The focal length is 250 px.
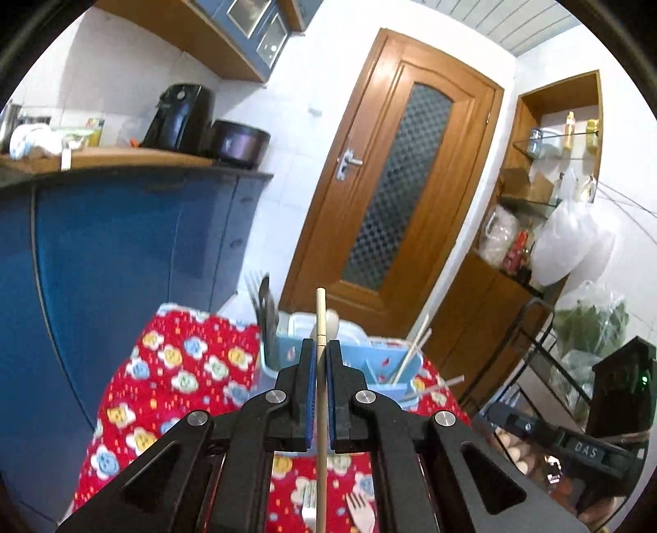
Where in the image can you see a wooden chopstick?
(320, 312)

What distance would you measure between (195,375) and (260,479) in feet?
1.060

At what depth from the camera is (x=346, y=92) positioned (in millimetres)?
1118

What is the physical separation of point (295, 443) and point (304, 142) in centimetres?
143.7

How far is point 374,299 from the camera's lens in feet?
5.030

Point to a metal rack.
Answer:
(534, 336)

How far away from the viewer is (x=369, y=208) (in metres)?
1.344

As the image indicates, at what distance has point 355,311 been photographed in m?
1.569

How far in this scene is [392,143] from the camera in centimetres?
120.0

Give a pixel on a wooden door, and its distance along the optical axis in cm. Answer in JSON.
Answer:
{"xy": [394, 185], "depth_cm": 128.9}

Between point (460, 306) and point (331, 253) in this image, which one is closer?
point (460, 306)

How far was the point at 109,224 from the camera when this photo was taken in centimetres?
36.8

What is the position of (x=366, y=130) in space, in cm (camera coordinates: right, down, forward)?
(22.8, -80.9, 117.9)

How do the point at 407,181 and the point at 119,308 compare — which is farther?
the point at 407,181

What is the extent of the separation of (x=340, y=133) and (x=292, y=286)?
3.079ft

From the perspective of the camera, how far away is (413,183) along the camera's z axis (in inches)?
50.28

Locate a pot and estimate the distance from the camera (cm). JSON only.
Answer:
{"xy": [240, 142], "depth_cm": 98.9}

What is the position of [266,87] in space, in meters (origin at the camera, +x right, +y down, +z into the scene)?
(-0.330, -1.115, 1.123)

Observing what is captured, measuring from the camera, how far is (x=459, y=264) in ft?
4.329

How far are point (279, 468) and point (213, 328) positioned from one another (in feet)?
0.864

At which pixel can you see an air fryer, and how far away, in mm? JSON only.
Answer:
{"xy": [181, 119], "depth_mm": 645}

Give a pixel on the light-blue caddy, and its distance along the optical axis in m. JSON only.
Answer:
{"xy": [386, 361], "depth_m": 0.299}

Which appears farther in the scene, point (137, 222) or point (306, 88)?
point (306, 88)
